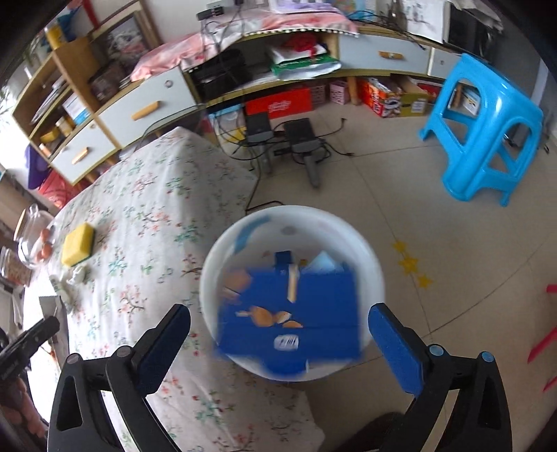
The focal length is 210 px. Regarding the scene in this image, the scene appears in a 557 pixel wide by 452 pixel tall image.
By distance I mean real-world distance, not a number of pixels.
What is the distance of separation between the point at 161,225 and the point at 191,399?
213 mm

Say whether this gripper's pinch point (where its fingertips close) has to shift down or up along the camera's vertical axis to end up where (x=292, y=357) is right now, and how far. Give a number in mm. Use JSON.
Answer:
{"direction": "down", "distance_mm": 64}

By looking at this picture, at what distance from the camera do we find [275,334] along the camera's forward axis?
183 millimetres

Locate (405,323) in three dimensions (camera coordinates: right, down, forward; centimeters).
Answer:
(30.5, 19.2, 43.1)

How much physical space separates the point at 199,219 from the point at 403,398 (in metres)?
0.58

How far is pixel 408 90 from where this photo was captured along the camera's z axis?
2.102 ft

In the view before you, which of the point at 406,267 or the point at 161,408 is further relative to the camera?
the point at 406,267

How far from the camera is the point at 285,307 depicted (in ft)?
0.65

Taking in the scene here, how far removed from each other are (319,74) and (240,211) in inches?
23.36

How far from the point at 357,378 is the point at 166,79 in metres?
1.03

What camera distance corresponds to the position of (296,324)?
187mm

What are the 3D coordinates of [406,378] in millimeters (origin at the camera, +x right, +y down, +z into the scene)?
(49, 52, 61)

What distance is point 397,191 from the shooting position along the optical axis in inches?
22.97

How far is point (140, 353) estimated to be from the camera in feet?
0.20

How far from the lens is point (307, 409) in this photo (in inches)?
12.12

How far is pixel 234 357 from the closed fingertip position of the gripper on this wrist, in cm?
9.0

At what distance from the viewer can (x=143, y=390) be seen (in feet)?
0.17

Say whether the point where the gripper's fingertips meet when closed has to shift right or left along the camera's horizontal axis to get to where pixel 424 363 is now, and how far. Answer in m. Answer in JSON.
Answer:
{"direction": "right", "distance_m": 0.051}

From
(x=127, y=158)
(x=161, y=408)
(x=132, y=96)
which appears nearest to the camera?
(x=161, y=408)

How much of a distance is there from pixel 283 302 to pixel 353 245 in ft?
0.34

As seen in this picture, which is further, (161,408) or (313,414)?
(313,414)

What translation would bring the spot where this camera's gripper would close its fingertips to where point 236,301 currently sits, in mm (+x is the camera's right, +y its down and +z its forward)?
(-44, 20, 77)

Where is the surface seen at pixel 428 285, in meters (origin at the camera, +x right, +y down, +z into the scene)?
(0.386, 0.106, 0.456)

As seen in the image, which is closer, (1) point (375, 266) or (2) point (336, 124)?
(1) point (375, 266)

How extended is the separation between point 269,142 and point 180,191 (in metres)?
0.47

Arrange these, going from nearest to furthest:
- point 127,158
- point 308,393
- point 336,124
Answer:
point 127,158
point 308,393
point 336,124

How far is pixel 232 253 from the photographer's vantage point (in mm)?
245
